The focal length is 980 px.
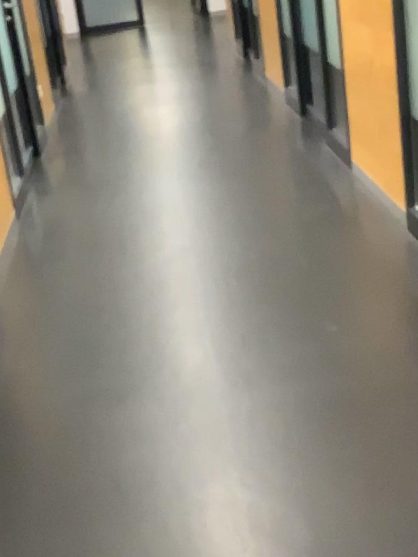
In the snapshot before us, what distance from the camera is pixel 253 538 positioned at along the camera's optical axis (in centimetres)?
235

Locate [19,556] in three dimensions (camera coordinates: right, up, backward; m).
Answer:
(-0.46, -0.67, -2.39)

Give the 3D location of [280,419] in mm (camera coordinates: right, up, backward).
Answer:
(206, -406, -2870)

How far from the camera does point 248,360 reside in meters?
3.26

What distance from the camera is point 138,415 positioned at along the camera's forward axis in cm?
300

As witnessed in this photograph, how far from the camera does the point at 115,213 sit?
194 inches

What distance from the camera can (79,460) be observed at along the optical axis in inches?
110

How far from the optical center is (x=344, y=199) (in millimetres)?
4737

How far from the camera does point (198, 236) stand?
14.7 ft

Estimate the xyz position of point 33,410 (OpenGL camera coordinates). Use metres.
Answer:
(-0.56, -0.42, -3.11)

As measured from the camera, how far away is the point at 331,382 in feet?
9.97

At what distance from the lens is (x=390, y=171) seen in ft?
14.7
